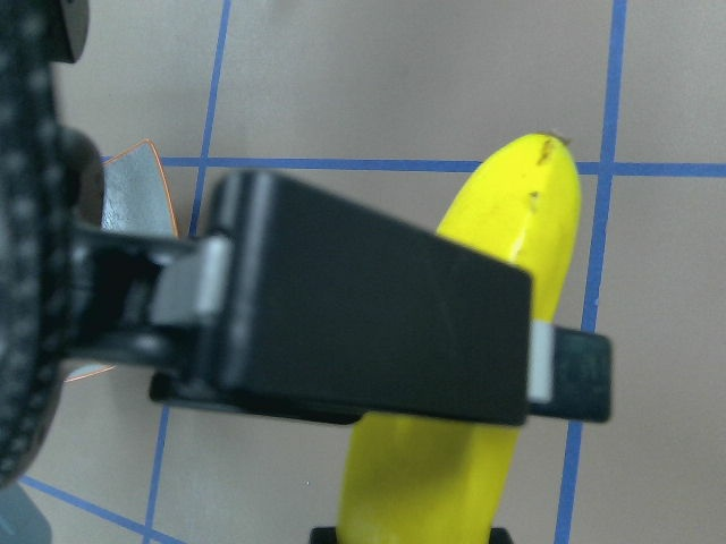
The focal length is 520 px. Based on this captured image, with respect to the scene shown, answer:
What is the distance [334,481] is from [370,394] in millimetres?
442

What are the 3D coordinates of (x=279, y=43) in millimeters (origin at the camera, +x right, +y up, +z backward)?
(-87, 236, -544)

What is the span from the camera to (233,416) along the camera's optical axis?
1.725ft

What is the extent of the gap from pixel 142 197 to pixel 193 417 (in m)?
0.232

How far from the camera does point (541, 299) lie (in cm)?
13.1

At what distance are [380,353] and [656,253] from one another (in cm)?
37.8

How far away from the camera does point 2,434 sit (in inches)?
2.82

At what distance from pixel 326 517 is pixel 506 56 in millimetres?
436

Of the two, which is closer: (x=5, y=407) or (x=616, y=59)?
(x=5, y=407)

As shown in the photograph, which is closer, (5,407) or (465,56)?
(5,407)

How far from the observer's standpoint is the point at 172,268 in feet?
0.245

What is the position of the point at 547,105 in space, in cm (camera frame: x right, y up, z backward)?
(15.0, 13.4, -42.6)

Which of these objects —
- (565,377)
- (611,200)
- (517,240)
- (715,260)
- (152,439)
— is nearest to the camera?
(565,377)

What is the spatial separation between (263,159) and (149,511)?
15.53 inches

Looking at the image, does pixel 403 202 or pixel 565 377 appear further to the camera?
pixel 403 202

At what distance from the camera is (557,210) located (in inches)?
5.32

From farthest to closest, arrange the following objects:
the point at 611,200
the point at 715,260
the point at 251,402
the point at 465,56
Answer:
the point at 465,56 → the point at 611,200 → the point at 715,260 → the point at 251,402

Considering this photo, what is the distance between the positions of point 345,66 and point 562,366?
460 millimetres

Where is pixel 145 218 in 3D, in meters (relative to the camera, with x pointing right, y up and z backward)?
(-0.219, 0.052, -0.527)

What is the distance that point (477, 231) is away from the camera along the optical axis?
0.136m

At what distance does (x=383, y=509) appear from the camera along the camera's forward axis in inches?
4.83

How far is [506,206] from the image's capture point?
0.134 m

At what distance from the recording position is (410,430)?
125 mm
